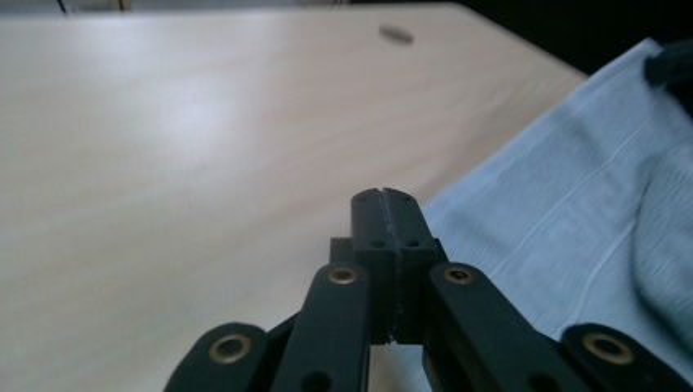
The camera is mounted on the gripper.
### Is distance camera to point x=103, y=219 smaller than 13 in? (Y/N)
Y

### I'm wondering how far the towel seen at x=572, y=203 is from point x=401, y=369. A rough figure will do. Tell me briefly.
About 7 in, straight-line.

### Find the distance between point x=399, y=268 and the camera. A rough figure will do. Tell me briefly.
About 3 in from the camera.

